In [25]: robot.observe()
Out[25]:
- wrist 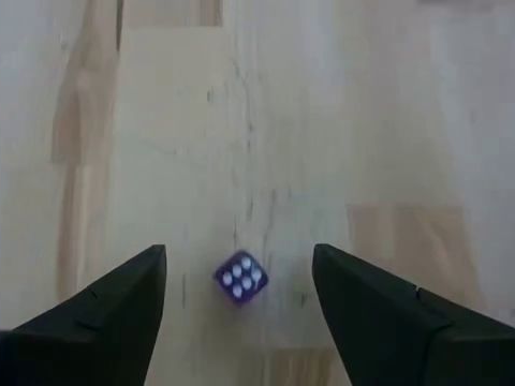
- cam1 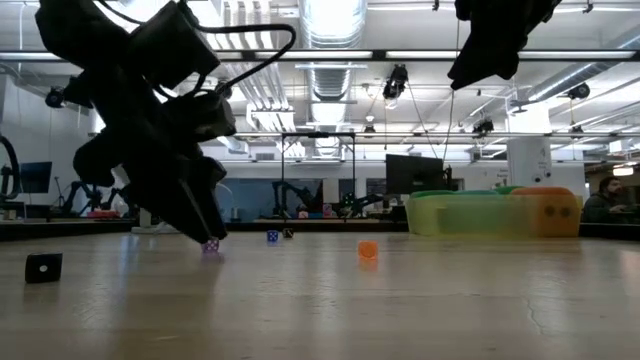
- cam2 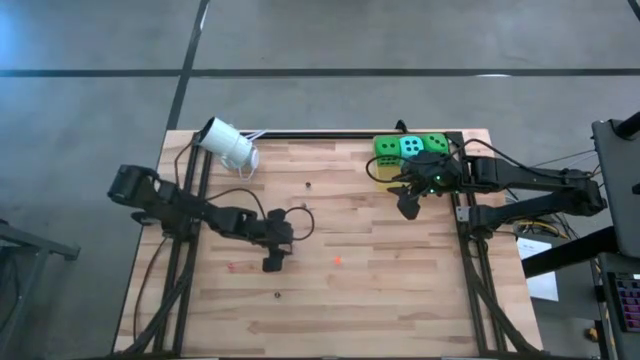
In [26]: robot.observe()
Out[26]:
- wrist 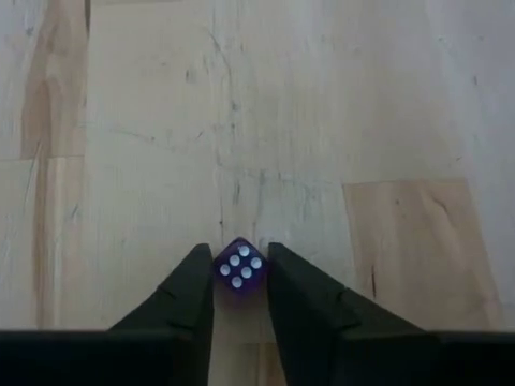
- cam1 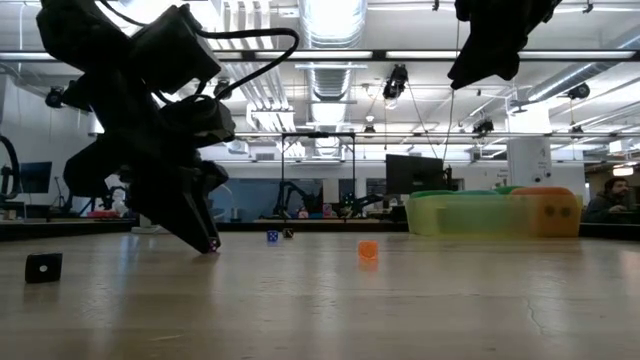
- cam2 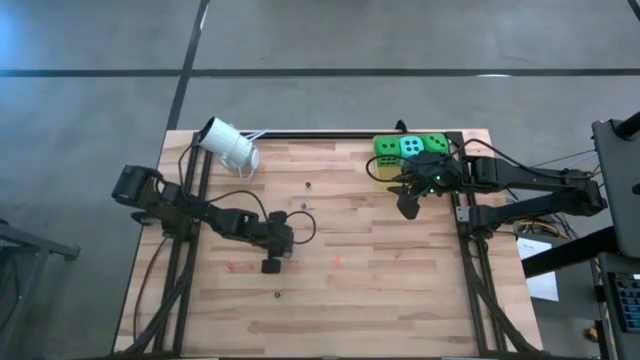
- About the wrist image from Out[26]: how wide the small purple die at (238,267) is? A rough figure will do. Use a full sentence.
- From the image, the width of the small purple die at (238,267) is estimated at 14 mm.
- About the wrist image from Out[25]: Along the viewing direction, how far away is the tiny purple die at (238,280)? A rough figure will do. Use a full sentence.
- Along the camera's viewing axis, the tiny purple die at (238,280) is 112 mm out.
